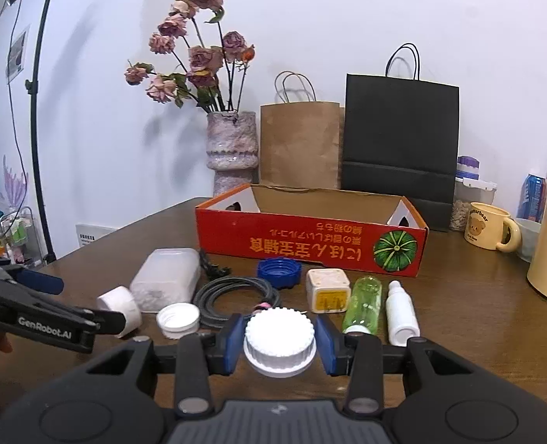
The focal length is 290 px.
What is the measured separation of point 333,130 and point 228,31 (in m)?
0.447

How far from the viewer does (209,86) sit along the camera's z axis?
2.011 ft

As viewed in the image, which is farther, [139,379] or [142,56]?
[142,56]

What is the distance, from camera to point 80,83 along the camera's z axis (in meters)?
0.957

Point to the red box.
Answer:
(311, 240)

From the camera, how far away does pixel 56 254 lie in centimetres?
134.6

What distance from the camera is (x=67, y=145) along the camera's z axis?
1073mm

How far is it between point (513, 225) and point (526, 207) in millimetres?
240

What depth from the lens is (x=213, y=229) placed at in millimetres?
423

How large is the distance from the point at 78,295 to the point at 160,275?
141mm

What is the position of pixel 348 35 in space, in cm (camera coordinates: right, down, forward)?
(18.9, -49.3, 62.0)

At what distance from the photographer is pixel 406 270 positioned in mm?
359

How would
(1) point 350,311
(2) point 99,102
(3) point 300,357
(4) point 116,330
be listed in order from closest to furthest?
(3) point 300,357
(4) point 116,330
(1) point 350,311
(2) point 99,102

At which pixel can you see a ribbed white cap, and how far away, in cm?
[279,341], 12.0 cm

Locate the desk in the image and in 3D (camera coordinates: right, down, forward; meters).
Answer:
(474, 341), at (0.205, 0.116, 0.222)

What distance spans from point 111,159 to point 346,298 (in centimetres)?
105.7

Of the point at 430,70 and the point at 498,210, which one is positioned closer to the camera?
the point at 498,210

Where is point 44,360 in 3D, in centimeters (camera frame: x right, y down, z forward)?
(-22.4, 12.5, 18.9)

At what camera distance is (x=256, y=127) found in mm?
769

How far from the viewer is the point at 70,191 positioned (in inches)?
44.89
